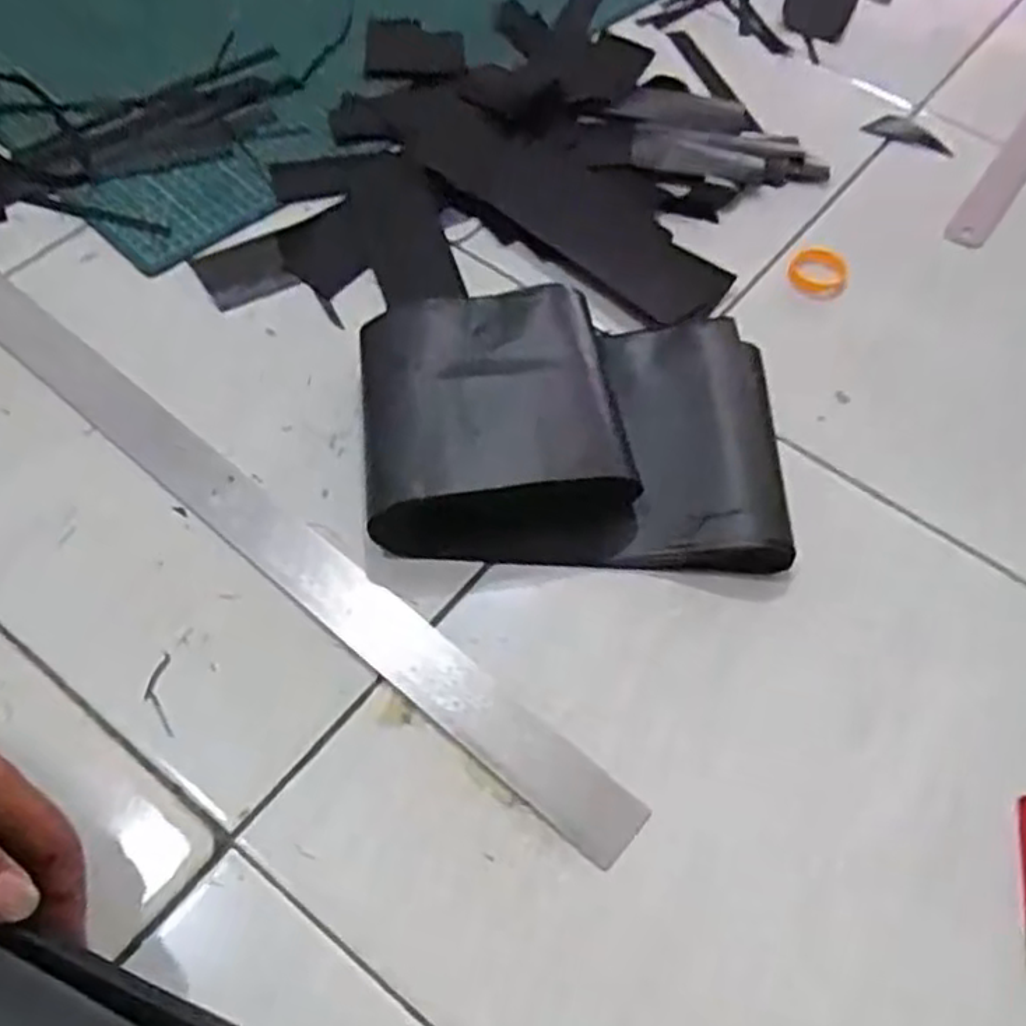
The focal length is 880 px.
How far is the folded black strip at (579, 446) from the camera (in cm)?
53.1
